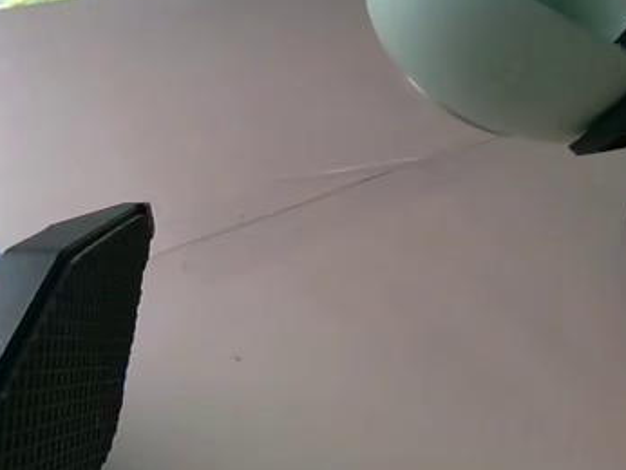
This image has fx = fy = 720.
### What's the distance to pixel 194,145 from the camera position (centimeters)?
~41.3cm

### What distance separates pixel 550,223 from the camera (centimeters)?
~34.4cm

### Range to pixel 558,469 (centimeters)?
~23.3cm

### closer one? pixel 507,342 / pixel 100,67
Pixel 507,342

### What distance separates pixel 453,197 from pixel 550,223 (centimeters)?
~5.0cm

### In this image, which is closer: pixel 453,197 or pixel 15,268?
Pixel 15,268

